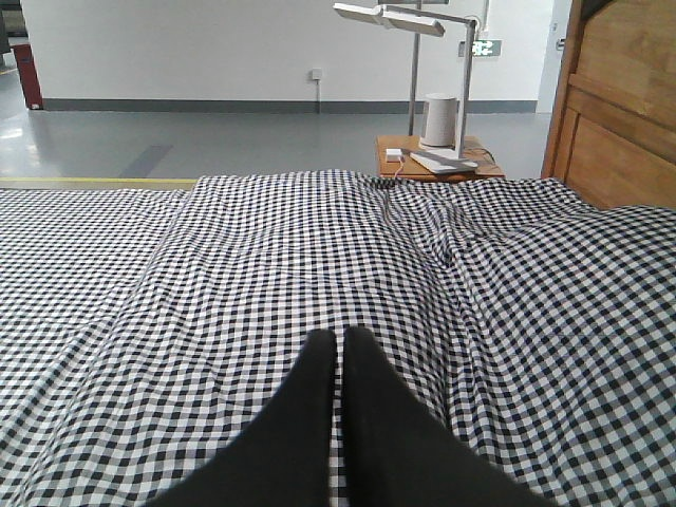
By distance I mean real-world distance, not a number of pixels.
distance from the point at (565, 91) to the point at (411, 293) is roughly 875 millimeters
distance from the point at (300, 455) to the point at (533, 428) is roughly 669 millimeters
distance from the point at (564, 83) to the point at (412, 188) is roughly 493 millimeters
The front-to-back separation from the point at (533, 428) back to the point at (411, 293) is 213 millimeters.
